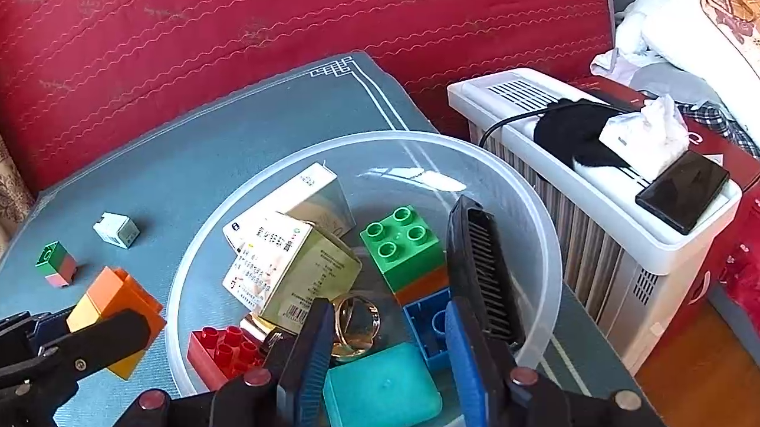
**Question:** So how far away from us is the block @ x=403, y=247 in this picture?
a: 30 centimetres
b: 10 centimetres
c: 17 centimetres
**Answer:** c

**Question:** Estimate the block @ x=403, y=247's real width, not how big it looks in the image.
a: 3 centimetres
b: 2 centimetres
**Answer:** a

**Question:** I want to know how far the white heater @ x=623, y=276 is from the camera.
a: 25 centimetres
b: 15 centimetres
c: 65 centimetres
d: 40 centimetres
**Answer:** d

